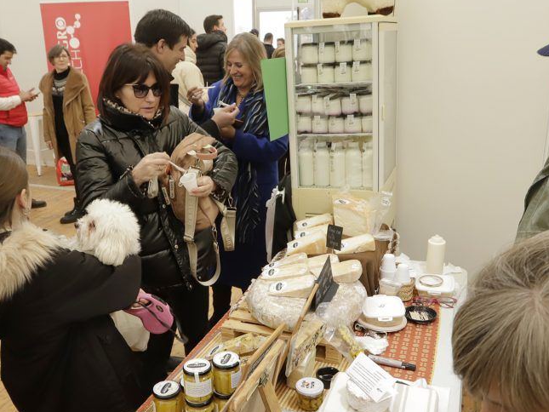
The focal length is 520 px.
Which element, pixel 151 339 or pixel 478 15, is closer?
pixel 151 339

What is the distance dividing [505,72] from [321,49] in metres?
1.12

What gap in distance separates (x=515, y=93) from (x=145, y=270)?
2301mm

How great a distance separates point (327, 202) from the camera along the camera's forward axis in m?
2.89

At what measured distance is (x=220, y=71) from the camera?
5522 mm

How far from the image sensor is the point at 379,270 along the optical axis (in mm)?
2221

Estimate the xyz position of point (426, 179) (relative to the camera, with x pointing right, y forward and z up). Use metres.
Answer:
(0.98, 3.39, 0.17)

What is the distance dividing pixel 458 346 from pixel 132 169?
1.60 metres

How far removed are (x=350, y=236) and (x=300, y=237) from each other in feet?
0.85

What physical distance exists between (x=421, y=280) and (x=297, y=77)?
1257 mm

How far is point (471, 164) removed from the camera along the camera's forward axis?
326 cm

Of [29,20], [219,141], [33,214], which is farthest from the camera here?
[29,20]

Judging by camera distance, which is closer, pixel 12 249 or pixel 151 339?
pixel 12 249

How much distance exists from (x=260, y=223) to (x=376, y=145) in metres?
0.75

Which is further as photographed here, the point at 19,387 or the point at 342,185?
the point at 342,185

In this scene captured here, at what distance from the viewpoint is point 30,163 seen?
25.5 feet

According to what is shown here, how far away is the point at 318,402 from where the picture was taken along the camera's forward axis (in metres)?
1.47

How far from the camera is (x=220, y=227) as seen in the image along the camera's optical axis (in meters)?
2.51

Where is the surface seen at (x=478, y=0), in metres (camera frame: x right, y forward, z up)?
(1.14, 2.96, 1.15)

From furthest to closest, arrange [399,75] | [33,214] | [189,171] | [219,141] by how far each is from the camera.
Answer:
1. [33,214]
2. [399,75]
3. [219,141]
4. [189,171]

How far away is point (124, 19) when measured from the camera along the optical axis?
233 inches

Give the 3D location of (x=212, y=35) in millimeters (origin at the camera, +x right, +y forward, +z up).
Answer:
(-658, 5460, 1795)

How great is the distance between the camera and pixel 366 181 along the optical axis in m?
2.89
